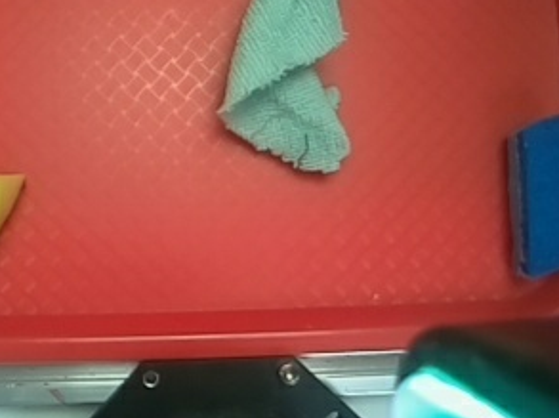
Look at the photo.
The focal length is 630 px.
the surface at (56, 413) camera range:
0.27 m
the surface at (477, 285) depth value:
0.30 m
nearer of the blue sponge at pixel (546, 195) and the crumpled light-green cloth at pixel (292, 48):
the crumpled light-green cloth
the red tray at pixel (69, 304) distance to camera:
0.26 m
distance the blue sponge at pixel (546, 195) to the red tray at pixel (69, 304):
0.21 m
